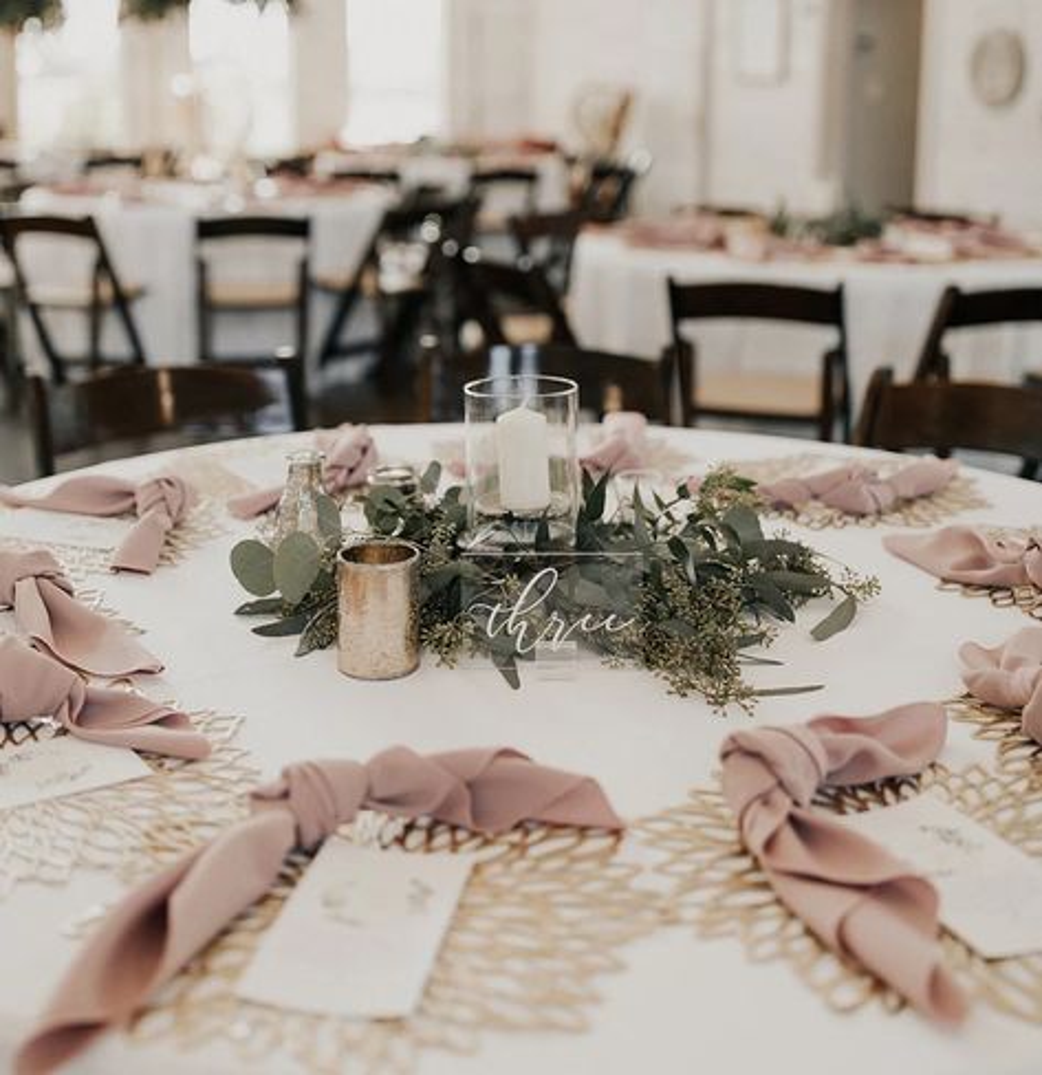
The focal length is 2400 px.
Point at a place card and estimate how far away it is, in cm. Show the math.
Position in the image: (357, 932)
Edge pixels: (254, 1001), (468, 858)
Size in the image = √((468 - 254)² + (1001 - 858)²) = 257 px
Physical size ≈ 15.0 cm
Depth = focal length · physical size / size in the image = 2400 · 15.0 / 257 = 140.1 cm
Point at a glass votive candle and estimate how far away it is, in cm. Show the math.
Position in the image: (521, 459)
Edge pixels: (518, 545), (523, 375)
Size in the image = √((523 - 518)² + (545 - 375)²) = 170 px
Physical size ≈ 13.0 cm
Depth = focal length · physical size / size in the image = 2400 · 13.0 / 170 = 183.5 cm
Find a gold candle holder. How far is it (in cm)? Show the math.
Position in the image: (377, 609)
Edge pixels: (377, 677), (380, 540)
Size in the image = √((380 - 377)² + (677 - 540)²) = 137 px
Physical size ≈ 9.8 cm
Depth = focal length · physical size / size in the image = 2400 · 9.8 / 137 = 171.7 cm
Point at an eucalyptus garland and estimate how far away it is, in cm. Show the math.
Position in the image: (659, 604)
Edge pixels: (232, 569), (875, 591)
Size in the image = √((875 - 232)² + (591 - 569)²) = 643 px
Physical size ≈ 47.9 cm
Depth = focal length · physical size / size in the image = 2400 · 47.9 / 643 = 178.8 cm
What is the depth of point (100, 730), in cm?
164.4
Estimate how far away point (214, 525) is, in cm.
214.5
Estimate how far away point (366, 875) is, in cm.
145.9
